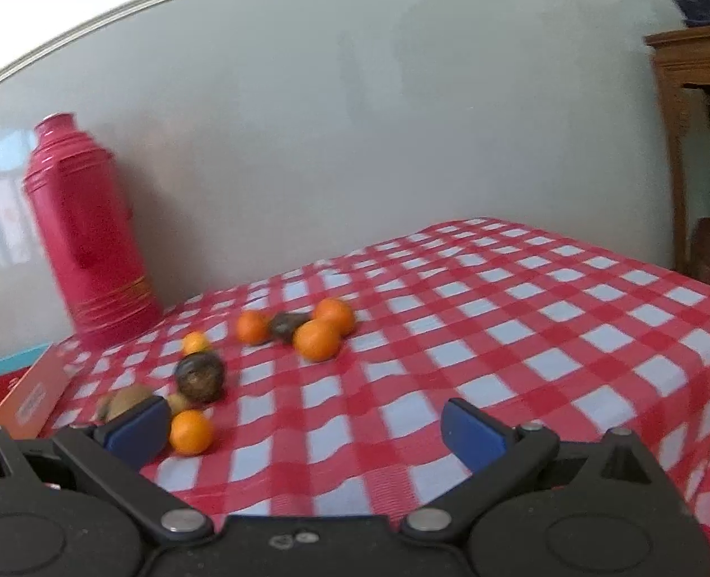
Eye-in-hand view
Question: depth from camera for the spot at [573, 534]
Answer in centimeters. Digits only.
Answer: 4.9

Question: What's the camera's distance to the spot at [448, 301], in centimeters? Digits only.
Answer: 42.8

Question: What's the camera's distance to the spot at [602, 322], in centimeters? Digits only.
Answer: 30.4

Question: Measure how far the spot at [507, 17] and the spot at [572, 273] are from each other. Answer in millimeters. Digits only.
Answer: 584

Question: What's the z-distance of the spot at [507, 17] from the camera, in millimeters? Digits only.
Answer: 665

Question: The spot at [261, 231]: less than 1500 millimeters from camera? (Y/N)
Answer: Y.

